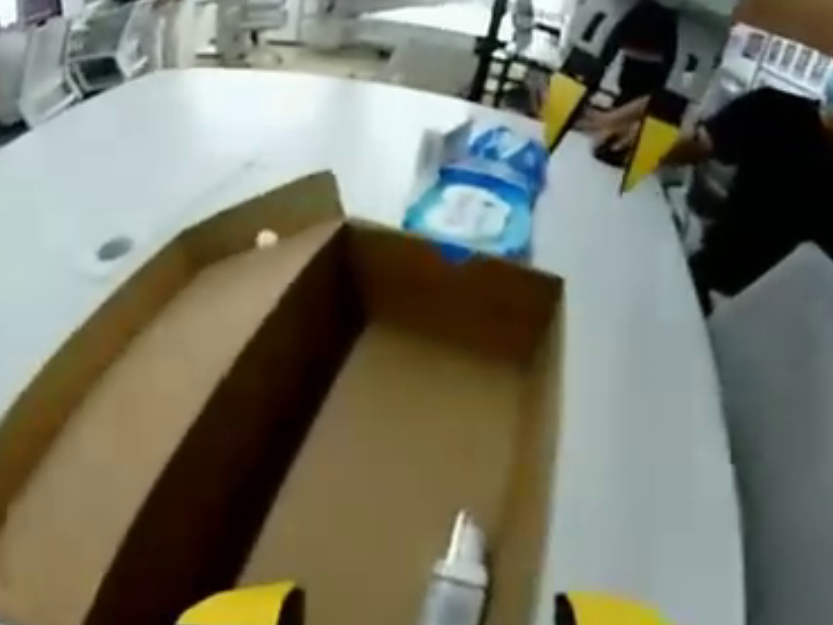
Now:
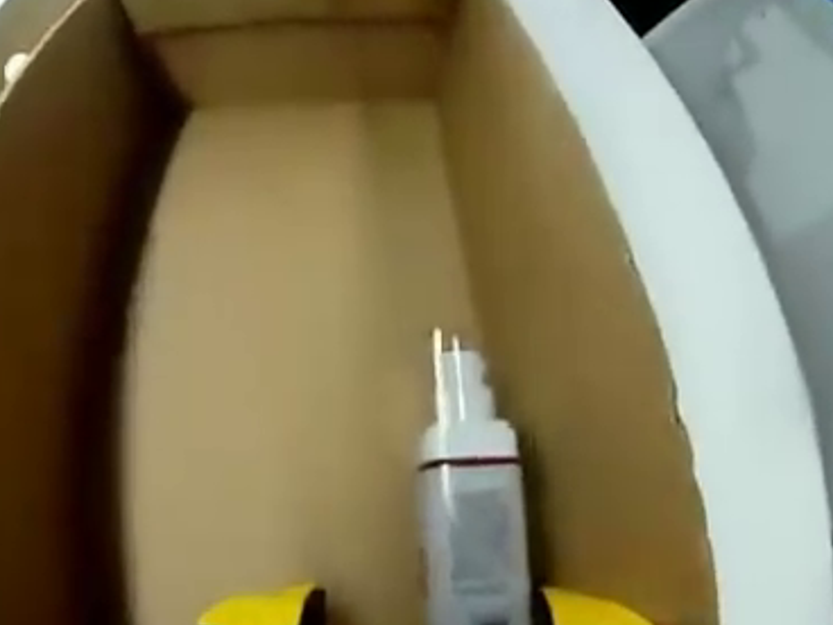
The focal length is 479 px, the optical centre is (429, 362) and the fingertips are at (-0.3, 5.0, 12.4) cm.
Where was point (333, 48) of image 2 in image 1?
[469, 317]
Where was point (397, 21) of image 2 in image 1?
[510, 312]
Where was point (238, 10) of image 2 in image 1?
[417, 275]
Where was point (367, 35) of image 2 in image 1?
[491, 316]
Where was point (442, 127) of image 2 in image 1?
[523, 390]
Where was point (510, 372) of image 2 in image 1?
[506, 544]
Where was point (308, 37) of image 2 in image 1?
[455, 304]
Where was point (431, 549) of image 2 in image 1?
[424, 622]
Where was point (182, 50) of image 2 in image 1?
[375, 284]
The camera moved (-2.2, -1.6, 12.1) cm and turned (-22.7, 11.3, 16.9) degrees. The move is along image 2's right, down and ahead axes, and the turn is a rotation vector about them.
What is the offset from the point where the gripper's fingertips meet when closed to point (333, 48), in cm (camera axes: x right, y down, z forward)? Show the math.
Same point in image 1: (469, 317)
Lens distortion: too large to triangulate
Depth by eye ~ 17.7 cm
Right of the camera ~ -4.2 cm
Down from the camera ~ -14.0 cm
Offset = (right, down, depth) - fingertips = (-4.2, -14.0, 17.7) - (-0.3, 5.0, 12.4) = (-3.9, -19.0, 5.3) cm
Is that point where the fingertips would close? no
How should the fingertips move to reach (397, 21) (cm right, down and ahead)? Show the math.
Same point in image 1: (510, 312)
Lens distortion: too large to triangulate
Depth by eye ~ 16.7 cm
Right of the camera ~ -1.4 cm
Down from the camera ~ -14.6 cm
Offset = (right, down, depth) - fingertips = (-1.4, -14.6, 16.7) - (-0.3, 5.0, 12.4) = (-1.1, -19.6, 4.3) cm
Is that point where the fingertips would close? no
